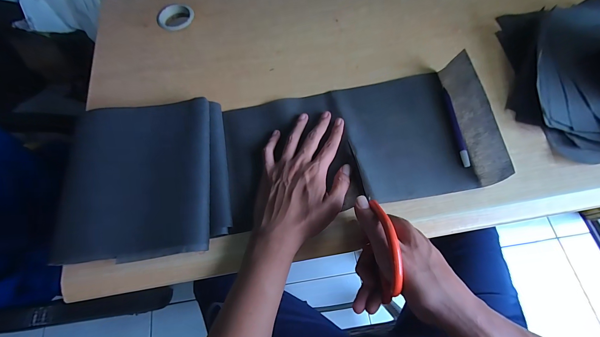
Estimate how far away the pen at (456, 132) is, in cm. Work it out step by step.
Opposite edges: (445, 89), (467, 167)
Real span across the view: about 12.5 cm
Span in the image = sqrt((467 - 445)^2 + (167 - 89)^2) = 81 px
Focal length: about 270 px
Depth = focal length * real span / span in the image = 270 * 12.5 / 81 = 41.7 cm
